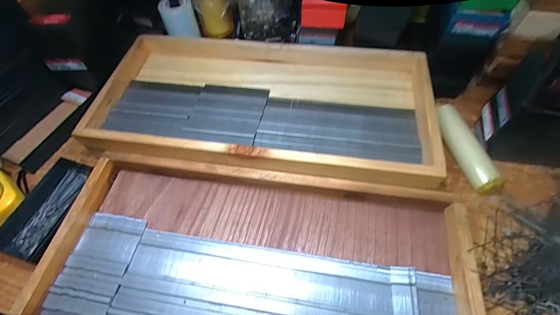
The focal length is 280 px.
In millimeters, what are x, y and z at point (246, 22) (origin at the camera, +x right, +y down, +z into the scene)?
(-53, -213, 447)

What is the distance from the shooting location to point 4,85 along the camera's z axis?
39.2 centimetres

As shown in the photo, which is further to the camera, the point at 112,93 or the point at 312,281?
the point at 112,93

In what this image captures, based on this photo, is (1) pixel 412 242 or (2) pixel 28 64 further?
(2) pixel 28 64

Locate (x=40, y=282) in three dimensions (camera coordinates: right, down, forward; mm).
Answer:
(-241, 126, 285)

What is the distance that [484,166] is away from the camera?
33.8 cm

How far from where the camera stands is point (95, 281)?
303 mm

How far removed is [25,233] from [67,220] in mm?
73

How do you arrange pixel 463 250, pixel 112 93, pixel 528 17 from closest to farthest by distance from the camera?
1. pixel 463 250
2. pixel 528 17
3. pixel 112 93

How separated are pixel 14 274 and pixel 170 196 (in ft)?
0.615

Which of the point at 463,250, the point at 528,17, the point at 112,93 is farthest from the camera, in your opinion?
the point at 112,93

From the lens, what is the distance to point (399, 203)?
1.117ft

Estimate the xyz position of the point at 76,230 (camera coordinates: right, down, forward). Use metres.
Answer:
(-0.231, 0.082, 0.321)

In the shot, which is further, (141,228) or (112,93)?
(112,93)

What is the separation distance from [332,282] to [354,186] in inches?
4.15

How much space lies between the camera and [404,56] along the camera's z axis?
398 millimetres

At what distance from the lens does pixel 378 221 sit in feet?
1.086

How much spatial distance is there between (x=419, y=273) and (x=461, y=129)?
190 millimetres

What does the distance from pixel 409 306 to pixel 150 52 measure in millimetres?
484

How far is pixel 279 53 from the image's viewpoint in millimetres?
421

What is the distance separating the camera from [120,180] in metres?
0.373

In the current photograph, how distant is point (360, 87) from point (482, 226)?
9.08 inches

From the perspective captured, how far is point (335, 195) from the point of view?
35.0cm
